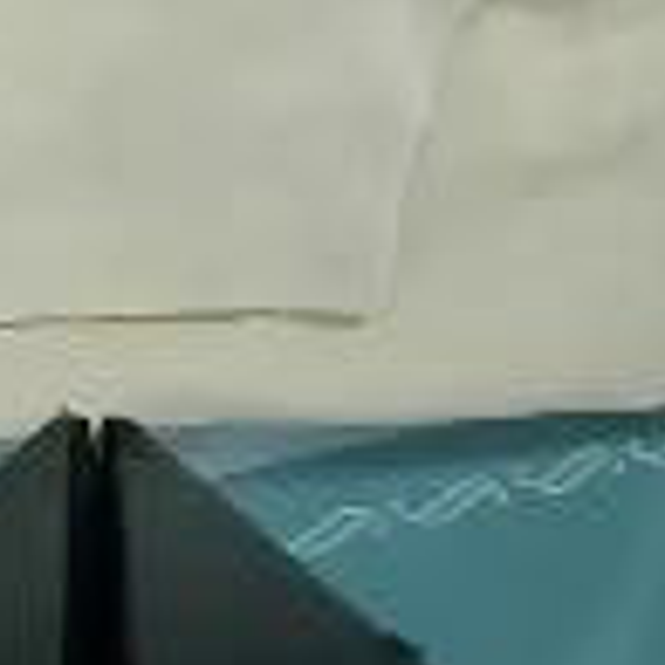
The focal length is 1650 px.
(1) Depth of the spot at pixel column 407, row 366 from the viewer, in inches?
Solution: about 15.5 inches
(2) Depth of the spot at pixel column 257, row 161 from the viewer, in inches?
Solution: about 14.7 inches
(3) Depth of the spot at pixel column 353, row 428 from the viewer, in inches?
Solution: about 15.3 inches
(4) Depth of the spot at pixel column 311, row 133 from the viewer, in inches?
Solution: about 14.9 inches
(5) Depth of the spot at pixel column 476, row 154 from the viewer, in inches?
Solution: about 15.8 inches
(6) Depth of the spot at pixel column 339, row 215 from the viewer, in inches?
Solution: about 15.1 inches
